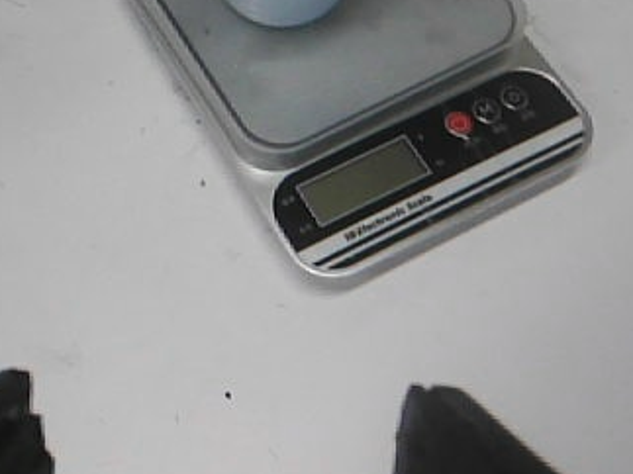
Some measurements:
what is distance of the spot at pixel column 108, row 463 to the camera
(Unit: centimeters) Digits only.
36.5

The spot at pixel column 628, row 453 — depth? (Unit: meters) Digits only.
0.386

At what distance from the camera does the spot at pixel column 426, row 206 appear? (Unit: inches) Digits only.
15.8

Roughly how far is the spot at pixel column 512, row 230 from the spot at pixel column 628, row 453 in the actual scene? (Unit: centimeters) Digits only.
10.1

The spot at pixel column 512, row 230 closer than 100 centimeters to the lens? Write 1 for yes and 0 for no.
1

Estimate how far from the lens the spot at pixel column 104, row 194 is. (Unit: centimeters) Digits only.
41.4

